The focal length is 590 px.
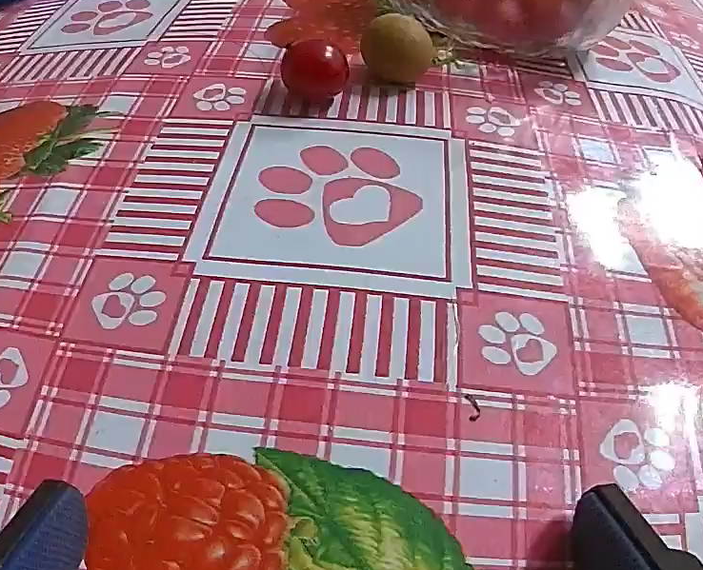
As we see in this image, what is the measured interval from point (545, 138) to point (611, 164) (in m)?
0.025

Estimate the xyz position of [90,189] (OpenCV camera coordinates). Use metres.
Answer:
(-0.081, -0.031, 0.170)

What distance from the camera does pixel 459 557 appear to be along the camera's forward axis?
4.18 inches

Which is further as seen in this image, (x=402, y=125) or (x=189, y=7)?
(x=189, y=7)

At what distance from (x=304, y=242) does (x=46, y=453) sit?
0.086 metres

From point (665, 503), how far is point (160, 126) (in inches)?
7.44

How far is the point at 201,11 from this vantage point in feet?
0.831

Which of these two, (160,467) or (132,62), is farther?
(132,62)

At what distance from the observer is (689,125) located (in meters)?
0.211

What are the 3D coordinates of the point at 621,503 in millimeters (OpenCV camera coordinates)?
(50, 39, 94)

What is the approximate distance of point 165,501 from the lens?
11.1 cm

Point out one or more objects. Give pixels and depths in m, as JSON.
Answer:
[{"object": "small red tomato", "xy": [315, 69], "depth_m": 0.190}, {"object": "brown kiwi", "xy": [398, 49], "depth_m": 0.198}]

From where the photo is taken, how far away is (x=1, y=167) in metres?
0.179

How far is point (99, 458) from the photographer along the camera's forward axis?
11.6cm

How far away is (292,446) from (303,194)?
0.256ft

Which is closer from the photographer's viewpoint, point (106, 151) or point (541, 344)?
point (541, 344)

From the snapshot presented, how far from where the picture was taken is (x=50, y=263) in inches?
5.94

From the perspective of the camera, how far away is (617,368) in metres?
0.136
